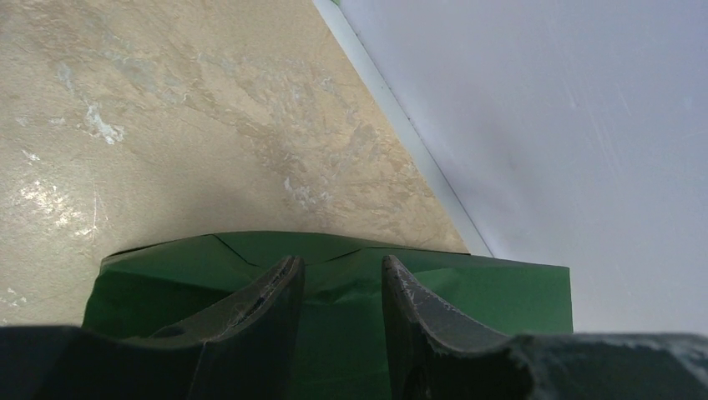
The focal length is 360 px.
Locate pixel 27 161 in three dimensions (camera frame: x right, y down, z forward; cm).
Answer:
(-14.2, -1.8, 15.2)

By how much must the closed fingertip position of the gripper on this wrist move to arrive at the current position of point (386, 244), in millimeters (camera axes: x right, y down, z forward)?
(26, 3, 92)

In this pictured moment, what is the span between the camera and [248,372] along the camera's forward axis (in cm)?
7.5

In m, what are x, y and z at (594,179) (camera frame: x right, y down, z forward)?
(0.129, -0.013, 0.196)

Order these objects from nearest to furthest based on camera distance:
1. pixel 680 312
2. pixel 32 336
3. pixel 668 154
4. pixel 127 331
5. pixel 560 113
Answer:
pixel 32 336 → pixel 127 331 → pixel 668 154 → pixel 560 113 → pixel 680 312

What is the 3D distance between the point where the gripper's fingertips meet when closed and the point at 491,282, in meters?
0.092

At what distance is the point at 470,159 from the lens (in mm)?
257

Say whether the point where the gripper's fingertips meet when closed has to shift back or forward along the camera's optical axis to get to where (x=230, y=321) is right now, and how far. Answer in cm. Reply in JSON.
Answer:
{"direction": "back", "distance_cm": 6.9}

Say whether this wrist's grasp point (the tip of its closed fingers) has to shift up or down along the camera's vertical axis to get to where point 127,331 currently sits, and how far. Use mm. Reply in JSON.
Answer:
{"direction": "down", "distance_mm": 24}

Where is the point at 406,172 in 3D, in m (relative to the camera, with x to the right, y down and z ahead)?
(0.033, -0.022, 0.251)

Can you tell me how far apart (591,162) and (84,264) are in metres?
0.256

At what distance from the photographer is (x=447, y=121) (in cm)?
24.8

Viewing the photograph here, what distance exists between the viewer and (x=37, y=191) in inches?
6.07

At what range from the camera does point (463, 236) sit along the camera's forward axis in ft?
0.933

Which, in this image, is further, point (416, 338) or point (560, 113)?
point (560, 113)

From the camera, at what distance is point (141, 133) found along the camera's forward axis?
0.567 ft

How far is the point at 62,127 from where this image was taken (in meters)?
0.158

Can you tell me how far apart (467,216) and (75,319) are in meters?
0.255

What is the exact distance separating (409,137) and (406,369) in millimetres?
206

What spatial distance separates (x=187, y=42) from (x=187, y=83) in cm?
2.1

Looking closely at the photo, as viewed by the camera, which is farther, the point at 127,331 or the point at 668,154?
the point at 668,154

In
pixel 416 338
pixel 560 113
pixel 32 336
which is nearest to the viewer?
pixel 32 336

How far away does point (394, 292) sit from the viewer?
0.345ft

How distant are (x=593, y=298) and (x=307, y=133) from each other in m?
0.236

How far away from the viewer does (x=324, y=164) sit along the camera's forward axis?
221mm

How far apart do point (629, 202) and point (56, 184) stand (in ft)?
0.918

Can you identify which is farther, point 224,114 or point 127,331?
point 224,114
